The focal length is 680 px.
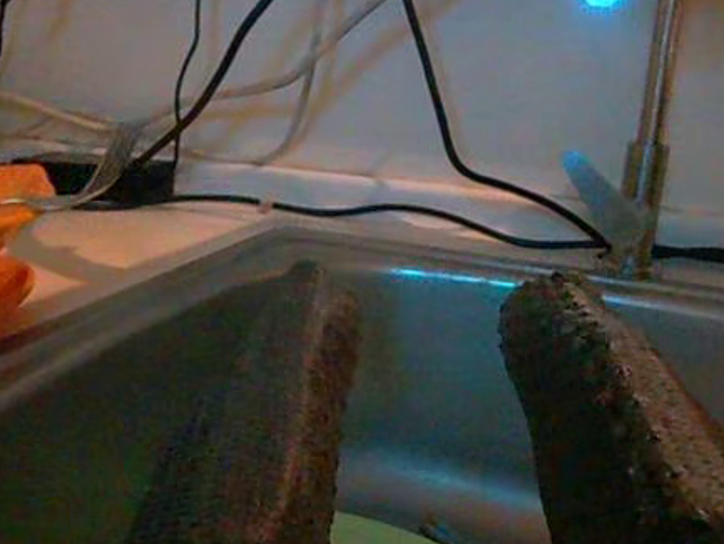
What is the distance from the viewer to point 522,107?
48.8 cm

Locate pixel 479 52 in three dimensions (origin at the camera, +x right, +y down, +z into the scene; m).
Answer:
(0.086, -0.162, 0.488)

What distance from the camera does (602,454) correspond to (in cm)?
7.0

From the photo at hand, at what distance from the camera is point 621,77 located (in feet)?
1.493

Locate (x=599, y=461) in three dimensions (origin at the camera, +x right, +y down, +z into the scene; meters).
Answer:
(0.025, 0.020, 0.071)

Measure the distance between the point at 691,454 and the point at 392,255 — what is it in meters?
0.419

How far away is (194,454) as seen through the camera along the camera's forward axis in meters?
0.065

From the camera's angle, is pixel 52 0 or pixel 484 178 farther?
pixel 52 0

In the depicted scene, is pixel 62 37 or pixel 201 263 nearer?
pixel 201 263

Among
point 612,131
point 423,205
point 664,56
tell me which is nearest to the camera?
point 664,56

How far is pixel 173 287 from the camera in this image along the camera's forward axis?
40.8 cm

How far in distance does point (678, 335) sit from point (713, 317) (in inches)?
0.92

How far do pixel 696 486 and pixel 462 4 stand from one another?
1.562ft

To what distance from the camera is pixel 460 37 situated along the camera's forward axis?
0.489m

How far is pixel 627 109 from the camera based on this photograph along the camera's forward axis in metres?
0.459

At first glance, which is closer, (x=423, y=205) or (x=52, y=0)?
(x=423, y=205)

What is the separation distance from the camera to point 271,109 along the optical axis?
57.0cm

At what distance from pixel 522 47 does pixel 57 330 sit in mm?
354

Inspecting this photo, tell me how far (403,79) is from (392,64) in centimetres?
1.5

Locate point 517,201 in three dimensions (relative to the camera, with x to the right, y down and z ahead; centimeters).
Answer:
(11.9, -5.4, 50.7)

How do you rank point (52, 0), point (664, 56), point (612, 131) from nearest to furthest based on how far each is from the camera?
point (664, 56)
point (612, 131)
point (52, 0)

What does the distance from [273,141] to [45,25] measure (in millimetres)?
256

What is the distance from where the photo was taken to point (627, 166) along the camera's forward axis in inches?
17.55
